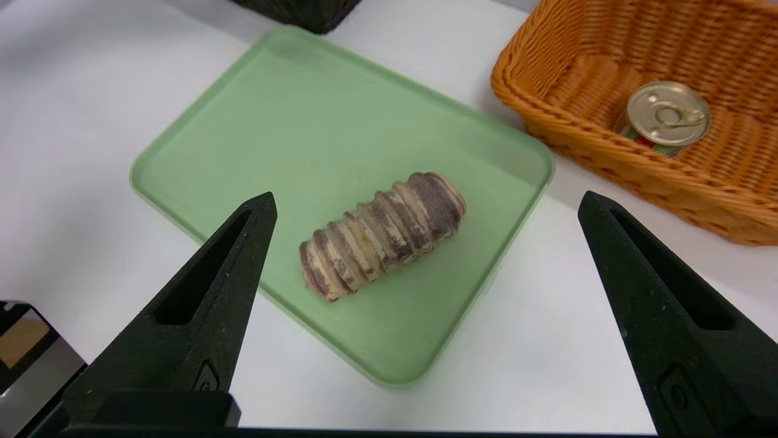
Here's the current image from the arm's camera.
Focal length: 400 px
- Which is narrower when measured in real life, the long swirled bread roll at (395, 227) or the tray at (312, 126)?
(A) the tray (B) the long swirled bread roll
- (B)
- To bring the long swirled bread roll at (395, 227) to the tin can at (663, 120), should the robot move it toward the left or the right side of the image?
(A) right (B) left
- (A)
- In the wrist camera image, does the tin can at (663, 120) need to be moved right or left to be at the tray at (312, 126)?
(A) right (B) left
- (B)
- In the image, going from the tin can at (663, 120) to the long swirled bread roll at (395, 227), is the direction up or down?
(A) up (B) down
- (B)
- Which direction in the image, down or up, should the tray at (312, 126) be moved toward the long swirled bread roll at (395, 227)?
(A) down (B) up
- (A)
